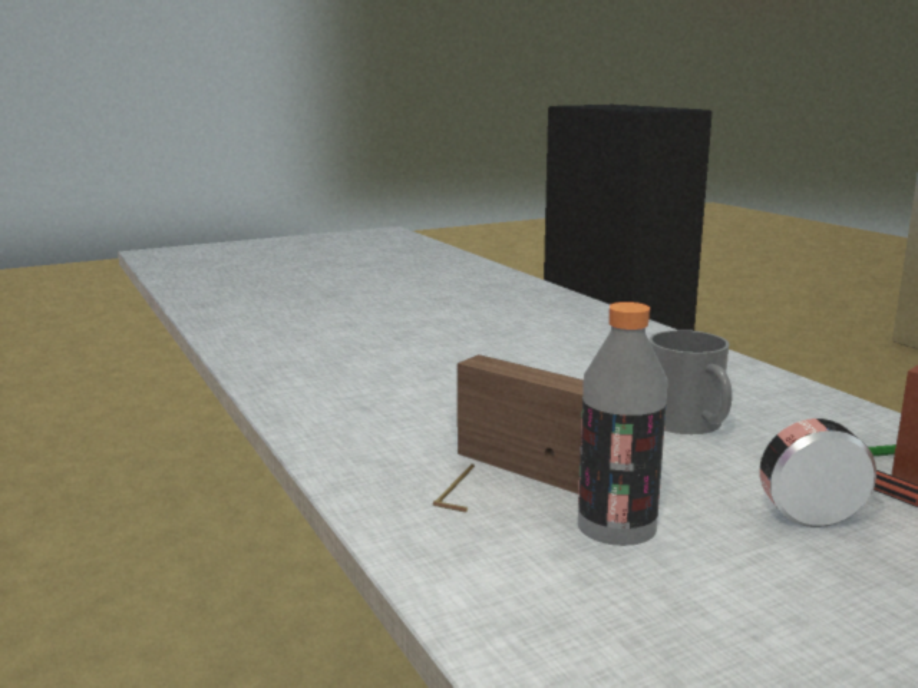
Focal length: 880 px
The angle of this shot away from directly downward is 72 degrees.
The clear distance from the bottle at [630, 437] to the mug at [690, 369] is 17 cm.
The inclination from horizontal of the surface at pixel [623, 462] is 90 degrees.
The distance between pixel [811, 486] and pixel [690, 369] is 20 cm.
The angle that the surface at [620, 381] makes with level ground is 62 degrees.
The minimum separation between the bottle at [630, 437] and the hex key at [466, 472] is 9 cm.
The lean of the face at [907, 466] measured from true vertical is 0 degrees.
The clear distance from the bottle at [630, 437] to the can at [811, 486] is 9 cm.
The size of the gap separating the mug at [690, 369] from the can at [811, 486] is 13 cm.
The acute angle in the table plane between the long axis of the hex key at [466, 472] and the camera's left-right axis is 67 degrees.
